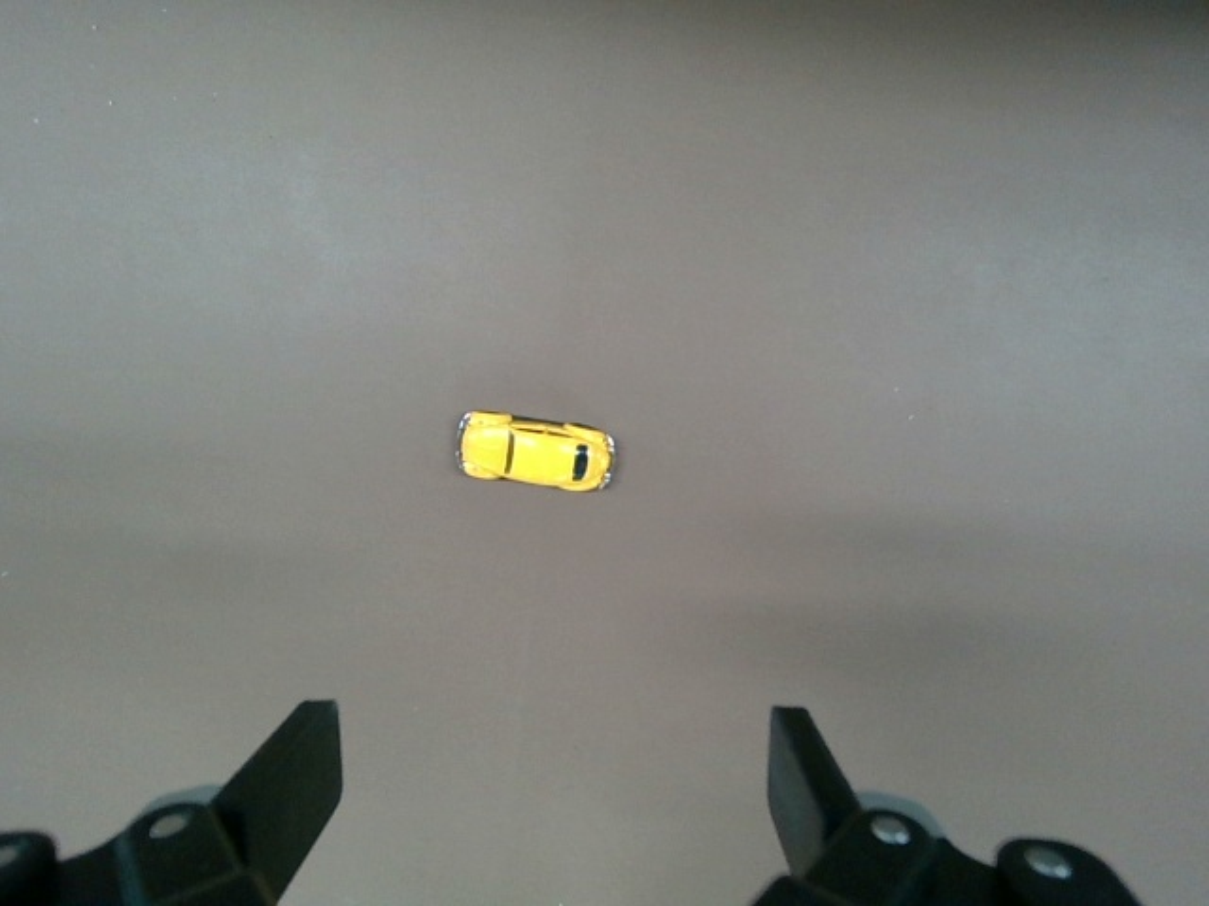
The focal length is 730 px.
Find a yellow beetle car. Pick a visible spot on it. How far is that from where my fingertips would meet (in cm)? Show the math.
Where the fingertips would meet: pixel (561, 721), depth ~ 16.4 cm
Yellow beetle car: pixel (535, 452), depth ~ 50.3 cm
Forward = object depth - fingertip depth = 50.3 - 16.4 = 33.9 cm
Right of the fingertips ~ -4.0 cm
Down from the fingertips ~ -6.2 cm
Total distance = sqrt(forward**2 + right**2 + down**2) = sqrt(33.9**2 + (-4.0)**2 + (-6.2)**2) = 34.7 cm
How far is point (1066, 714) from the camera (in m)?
0.564
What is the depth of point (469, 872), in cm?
59.0
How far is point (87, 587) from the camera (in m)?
0.558
